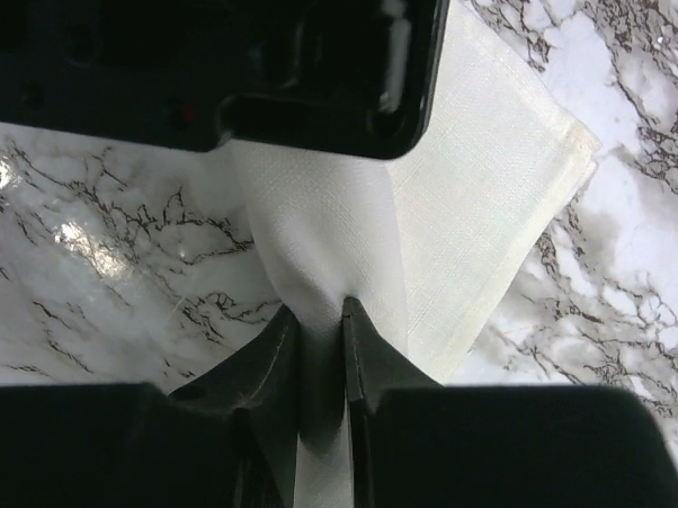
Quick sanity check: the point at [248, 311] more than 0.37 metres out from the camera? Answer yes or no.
no
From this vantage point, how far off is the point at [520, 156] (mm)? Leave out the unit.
175
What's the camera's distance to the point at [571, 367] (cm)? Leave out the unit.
20.0
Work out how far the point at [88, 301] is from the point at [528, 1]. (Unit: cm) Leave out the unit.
19.1
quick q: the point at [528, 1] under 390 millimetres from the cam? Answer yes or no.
yes
